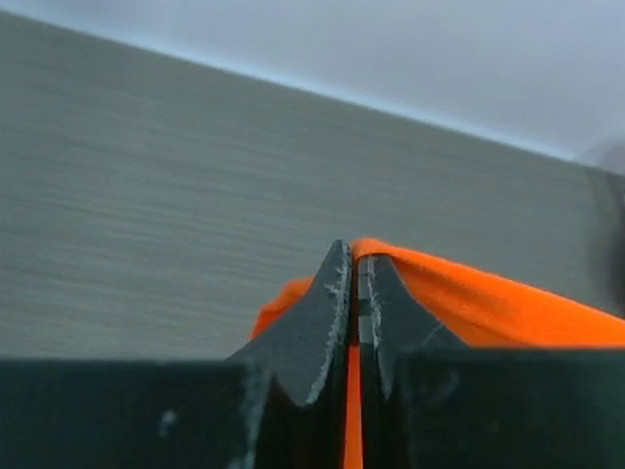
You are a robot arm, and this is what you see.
i need the depth for pixel (154,250)
=> 0.666 m
i need the depth for pixel (493,82)
=> 0.820 m
i need the depth for pixel (290,2)
=> 0.731 m
i need the depth for pixel (278,114)
=> 0.804 m
i need the depth for pixel (304,92)
=> 0.836 m
i need the depth for pixel (571,184)
=> 0.911 m
How far into the scene is pixel (397,148), counting from the camera?
=> 0.836 m
What's the spatial distance between pixel (278,114) and pixel (571,184)?
=> 0.453 m
